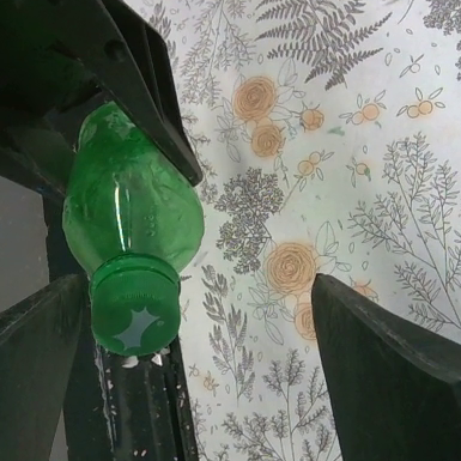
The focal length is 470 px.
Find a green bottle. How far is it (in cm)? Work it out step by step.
Location: (133, 213)
Edges: (64, 217), (197, 246)
Apparent size = sqrt((197 - 64)**2 + (246 - 217)**2) = 136 px
True size ~ 5.6 cm
Distance from the camera = focal length * true size / apparent size = 470 * 5.6 / 136 = 19.4 cm
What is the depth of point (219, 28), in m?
0.429
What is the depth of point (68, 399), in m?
0.439
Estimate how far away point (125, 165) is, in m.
0.191
